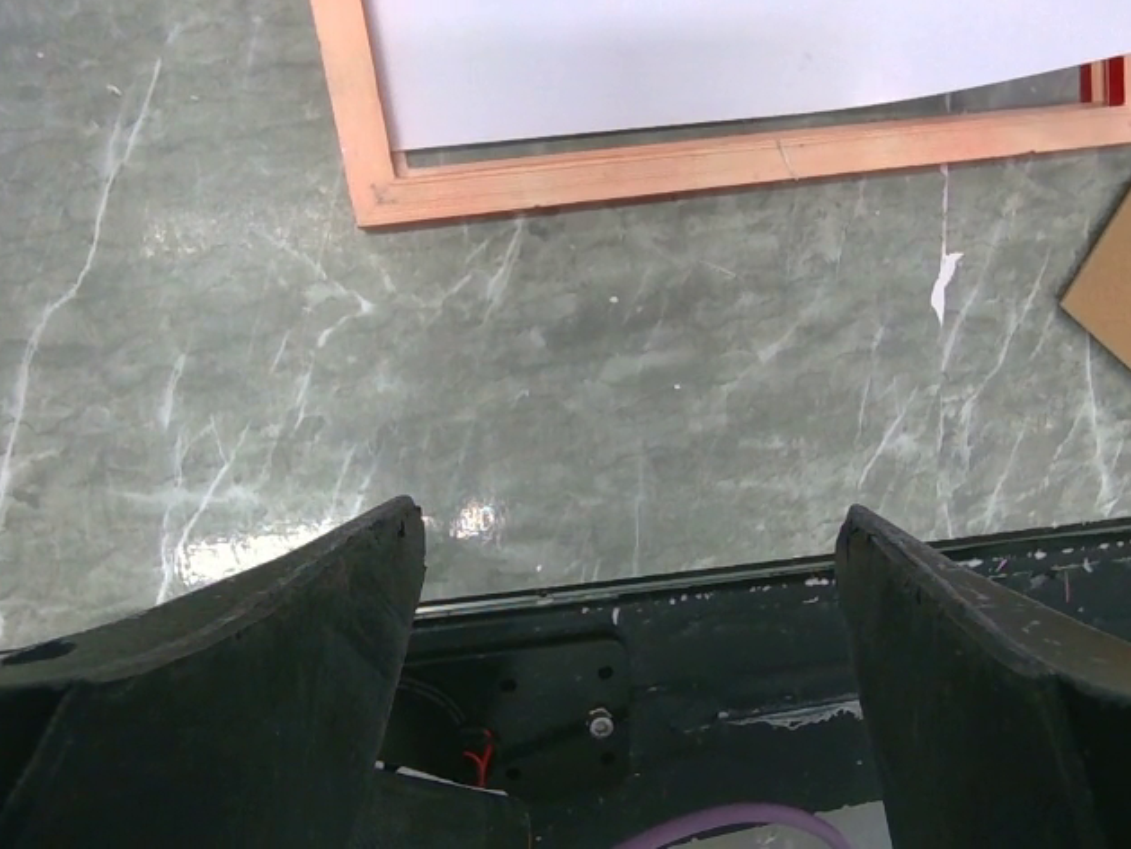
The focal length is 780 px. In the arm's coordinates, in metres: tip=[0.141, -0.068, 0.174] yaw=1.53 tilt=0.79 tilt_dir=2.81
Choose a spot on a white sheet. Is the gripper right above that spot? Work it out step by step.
White sheet: at (513, 62)
Where the gripper would land: (531, 409)
Gap right in the image: about -0.006 m
Gap up in the image: about 0.130 m
Image right, in the arm's axes = (cos(yaw), sin(yaw)) = (cos(1.53), sin(1.53)) = (0.041, 0.999)
Image up, in the arm's axes = (-sin(yaw), cos(yaw)) = (-0.999, 0.041)
Move = gap right * image right + gap up * image up = -0.006 * (0.041, 0.999) + 0.130 * (-0.999, 0.041) = (-0.130, -0.001) m
New position = tip + move = (0.141, -0.068) + (-0.130, -0.001) = (0.011, -0.069) m
Length of the move = sqrt((-0.130)^2 + (-0.001)^2) = 0.130 m
Lined up (within 0.02 m)? 0.130 >= 0.02, so no
